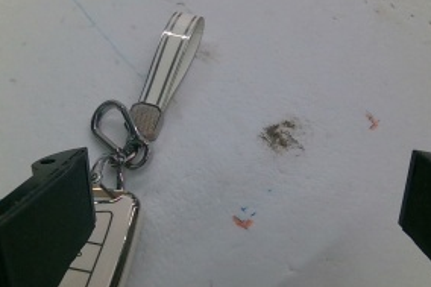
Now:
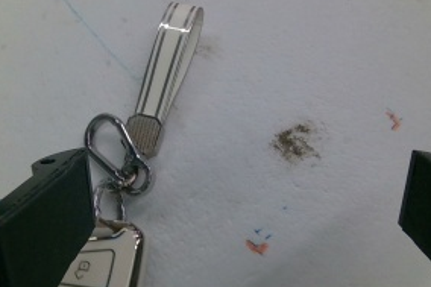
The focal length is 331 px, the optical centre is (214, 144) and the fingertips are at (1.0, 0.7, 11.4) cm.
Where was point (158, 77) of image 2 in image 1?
[160, 74]
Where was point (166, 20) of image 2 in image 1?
[169, 28]
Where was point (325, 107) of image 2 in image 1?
[310, 107]
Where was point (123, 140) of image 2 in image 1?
[126, 123]
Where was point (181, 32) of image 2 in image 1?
[182, 38]
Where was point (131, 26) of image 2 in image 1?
[139, 32]
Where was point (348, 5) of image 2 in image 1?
[334, 24]
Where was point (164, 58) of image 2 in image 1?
[166, 59]
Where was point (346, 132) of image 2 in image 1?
[328, 129]
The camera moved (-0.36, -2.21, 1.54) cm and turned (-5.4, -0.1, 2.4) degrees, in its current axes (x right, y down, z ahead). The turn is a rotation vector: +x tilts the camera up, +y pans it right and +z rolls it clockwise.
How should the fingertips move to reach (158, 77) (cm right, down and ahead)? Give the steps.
Match in image 1: (160, 74)
Lens distortion: small
With the camera's turn undone = (160, 74) rotated by (5.4, 0.1, -2.4) degrees = (156, 43)
Disparity in y = 43 − 77 = -34 px
Pixels from centre = 43 − 144 = -101 px
Depth = (focal length × move down − pixels from centre × move ahead) / disparity = (331 × (-2.21) − (-101) × 1.54) / (-34) = (-731.51 − (-155.54)) / (-34) = -575.97 / (-34) = 16.9 cm
Right of the camera = (x − centre x) × depth / focal length = (158 − 214) × 16.9 / 331 = -2.9 cm
Down from the camera = (y − centre y) × depth / focal length = (77 − 144) × 16.9 / 331 = -3.4 cm
Offset = (right, down, depth) − fingertips = (-2.9, -3.4, 16.9) − (1.0, 0.7, 11.4) = (-3.9, -4.1, 5.5) cm
Between the fingers? no
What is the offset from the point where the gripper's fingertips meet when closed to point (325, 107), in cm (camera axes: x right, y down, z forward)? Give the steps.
Match in image 1: (310, 107)
Lens distortion: small
With the camera's turn undone = (310, 107) rotated by (5.4, 0.1, -2.4) degrees = (310, 71)
Disparity in y = 71 − 107 = -36 px
Pixels from centre = 71 − 144 = -73 px
Depth = (focal length × move down − pixels from centre × move ahead) / disparity = (331 × (-2.21) − (-73) × 1.54) / (-36) = (-731.51 − (-112.42)) / (-36) = -619.09 / (-36) = 17.2 cm
Right of the camera = (x − centre x) × depth / focal length = (325 − 214) × 17.2 / 331 = 5.8 cm
Down from the camera = (y − centre y) × depth / focal length = (107 − 144) × 17.2 / 331 = -1.9 cm
Offset = (right, down, depth) − fingertips = (5.8, -1.9, 17.2) − (1.0, 0.7, 11.4) = (4.8, -2.6, 5.8) cm
Between the fingers? no
